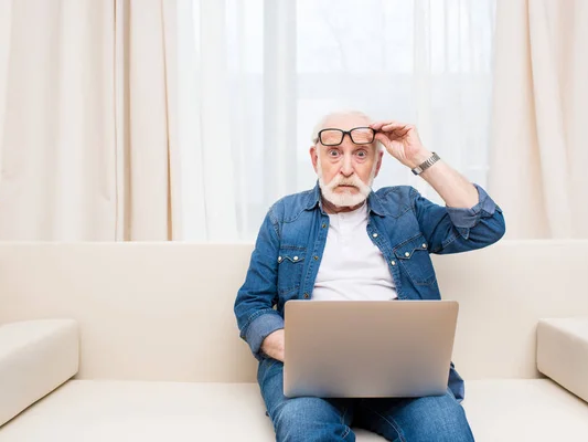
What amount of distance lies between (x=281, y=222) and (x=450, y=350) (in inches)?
23.7

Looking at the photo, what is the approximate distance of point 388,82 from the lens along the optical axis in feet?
7.54

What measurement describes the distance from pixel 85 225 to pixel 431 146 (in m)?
1.37

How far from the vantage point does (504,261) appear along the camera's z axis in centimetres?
169

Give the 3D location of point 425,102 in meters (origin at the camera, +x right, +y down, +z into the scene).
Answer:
(0.50, -0.45, 2.22)

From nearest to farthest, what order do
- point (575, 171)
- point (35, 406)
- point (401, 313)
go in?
point (401, 313), point (35, 406), point (575, 171)

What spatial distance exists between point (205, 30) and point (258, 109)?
1.17ft

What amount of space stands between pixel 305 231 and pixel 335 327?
1.53 feet

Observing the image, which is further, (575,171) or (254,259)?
(575,171)

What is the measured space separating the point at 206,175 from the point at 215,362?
32.0 inches

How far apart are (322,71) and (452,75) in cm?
51

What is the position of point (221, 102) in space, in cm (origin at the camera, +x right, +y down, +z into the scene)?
(-28, -46, 224)

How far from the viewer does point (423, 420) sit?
1215 mm

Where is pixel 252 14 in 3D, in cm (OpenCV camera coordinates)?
(-16, -81, 228)

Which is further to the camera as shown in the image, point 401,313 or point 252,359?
point 252,359

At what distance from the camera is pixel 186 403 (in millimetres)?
1505

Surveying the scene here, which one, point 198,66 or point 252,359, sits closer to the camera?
point 252,359

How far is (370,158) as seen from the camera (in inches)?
61.6

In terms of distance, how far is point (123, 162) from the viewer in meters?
2.24

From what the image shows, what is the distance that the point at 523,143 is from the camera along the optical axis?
218cm

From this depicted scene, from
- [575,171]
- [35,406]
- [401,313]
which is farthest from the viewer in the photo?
[575,171]

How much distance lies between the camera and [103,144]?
2258 mm

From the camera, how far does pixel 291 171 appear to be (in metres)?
2.31
